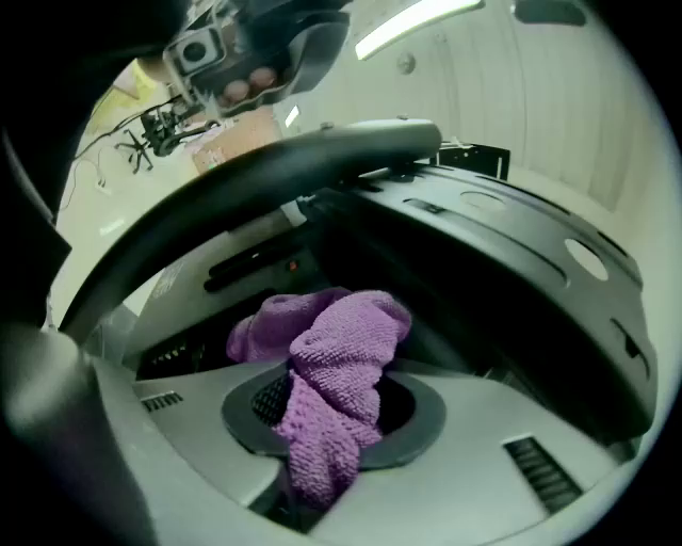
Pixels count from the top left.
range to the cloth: 72 mm
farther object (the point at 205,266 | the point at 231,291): the point at 205,266
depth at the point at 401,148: 141 mm
